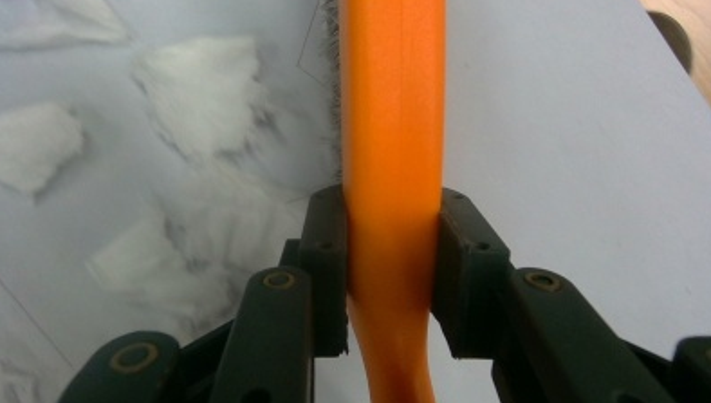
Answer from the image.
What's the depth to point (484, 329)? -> 3.1 inches
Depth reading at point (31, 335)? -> 5.4 inches
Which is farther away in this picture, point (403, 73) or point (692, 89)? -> point (692, 89)
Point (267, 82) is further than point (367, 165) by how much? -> 2.8 inches
